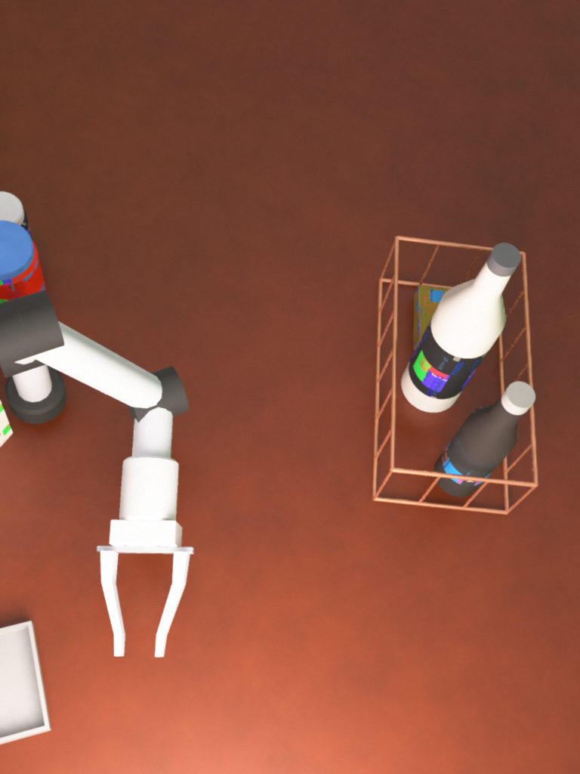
Operator: At what distance from the camera does the spot at pixel <494, 266> appear? Roughly is fine.
Robot: ~92 centimeters
Operator: Determine whether the spot at pixel <161, 641> or the spot at pixel <47, 259> is closer to the camera.
Robot: the spot at pixel <161, 641>
Operator: The spot at pixel <485, 36>: how much farther than the bottle near <484, 440>? Roughly is fine.
Robot: ~49 centimeters
